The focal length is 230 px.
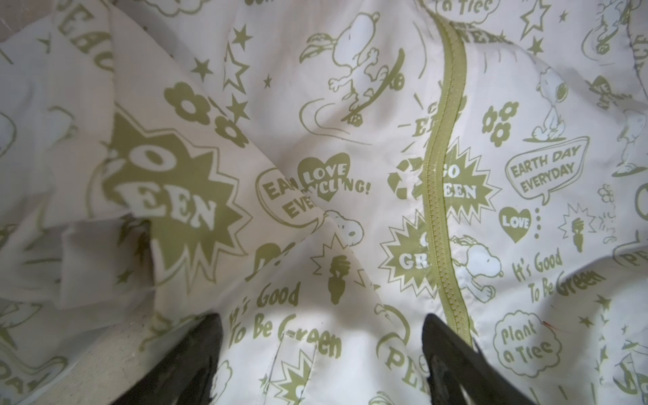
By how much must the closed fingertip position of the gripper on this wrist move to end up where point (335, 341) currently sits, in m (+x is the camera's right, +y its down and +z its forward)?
(0.008, 0.024, 0.032)

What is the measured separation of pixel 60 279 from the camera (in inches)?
2.92

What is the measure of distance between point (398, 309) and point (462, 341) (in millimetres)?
79

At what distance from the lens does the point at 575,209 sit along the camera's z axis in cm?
18.5

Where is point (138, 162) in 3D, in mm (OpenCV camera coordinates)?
(-50, -9, 61)

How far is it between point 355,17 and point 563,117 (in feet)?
0.593

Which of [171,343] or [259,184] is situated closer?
[171,343]

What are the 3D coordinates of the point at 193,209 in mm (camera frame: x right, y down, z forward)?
(-39, 3, 69)

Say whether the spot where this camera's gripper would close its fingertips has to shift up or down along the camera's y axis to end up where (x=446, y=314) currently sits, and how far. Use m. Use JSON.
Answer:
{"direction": "down", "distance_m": 0.023}

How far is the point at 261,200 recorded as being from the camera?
0.102 m

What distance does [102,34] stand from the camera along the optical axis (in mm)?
76

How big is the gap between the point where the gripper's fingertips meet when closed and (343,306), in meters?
0.036

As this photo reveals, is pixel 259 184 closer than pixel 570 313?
Yes

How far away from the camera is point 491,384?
6.1cm

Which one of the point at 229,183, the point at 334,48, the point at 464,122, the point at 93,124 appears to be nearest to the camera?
the point at 93,124

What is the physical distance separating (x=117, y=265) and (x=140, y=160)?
46 millimetres

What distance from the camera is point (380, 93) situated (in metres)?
0.131

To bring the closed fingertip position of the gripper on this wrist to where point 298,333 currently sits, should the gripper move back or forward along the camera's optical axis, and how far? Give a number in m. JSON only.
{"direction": "forward", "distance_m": 0.037}

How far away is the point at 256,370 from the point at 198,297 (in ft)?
0.291

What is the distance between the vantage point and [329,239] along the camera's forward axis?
13.9 cm

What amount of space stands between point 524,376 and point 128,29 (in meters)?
0.275

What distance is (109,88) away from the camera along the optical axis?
0.229ft

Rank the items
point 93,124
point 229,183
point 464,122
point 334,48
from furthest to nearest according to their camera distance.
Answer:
point 464,122, point 334,48, point 229,183, point 93,124

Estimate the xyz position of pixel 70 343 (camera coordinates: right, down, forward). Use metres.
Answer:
(-0.115, 0.062, 0.103)

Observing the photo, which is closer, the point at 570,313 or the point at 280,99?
the point at 280,99

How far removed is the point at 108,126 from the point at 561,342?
271mm

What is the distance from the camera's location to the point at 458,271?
0.164 m
